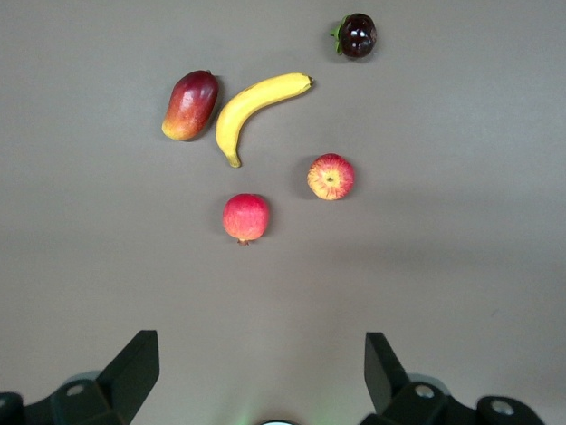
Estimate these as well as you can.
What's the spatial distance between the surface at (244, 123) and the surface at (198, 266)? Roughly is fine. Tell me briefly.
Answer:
Estimated: 27 cm.
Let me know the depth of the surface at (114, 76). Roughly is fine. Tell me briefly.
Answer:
Around 60 cm.
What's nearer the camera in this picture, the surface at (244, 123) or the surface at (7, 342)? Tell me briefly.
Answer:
Should be the surface at (244, 123).
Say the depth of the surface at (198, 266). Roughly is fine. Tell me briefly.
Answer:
Looks like 65 cm.
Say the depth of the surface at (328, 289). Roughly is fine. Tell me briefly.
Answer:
That's 64 cm.
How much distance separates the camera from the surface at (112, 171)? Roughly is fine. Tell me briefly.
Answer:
Somewhere near 63 cm.
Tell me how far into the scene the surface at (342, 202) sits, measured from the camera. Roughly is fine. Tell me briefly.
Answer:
Maybe 61 cm.
